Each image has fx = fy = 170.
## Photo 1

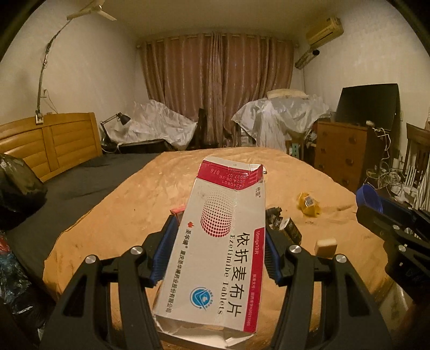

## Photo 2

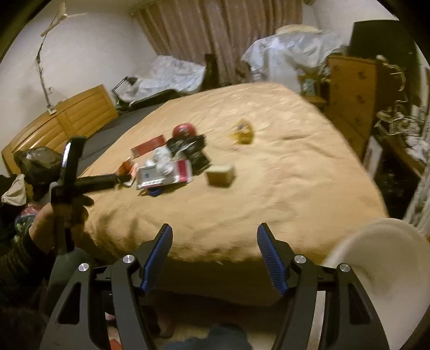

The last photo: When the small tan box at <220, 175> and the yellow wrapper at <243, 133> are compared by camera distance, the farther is the yellow wrapper.
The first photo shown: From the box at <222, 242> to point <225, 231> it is 0.01 meters.
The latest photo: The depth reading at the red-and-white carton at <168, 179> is 0.39 meters.
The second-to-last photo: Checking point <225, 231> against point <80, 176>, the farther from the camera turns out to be point <80, 176>.
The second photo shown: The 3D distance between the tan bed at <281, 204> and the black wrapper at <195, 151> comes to 0.25 meters.
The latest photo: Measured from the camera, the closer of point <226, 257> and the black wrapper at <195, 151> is point <226, 257>.
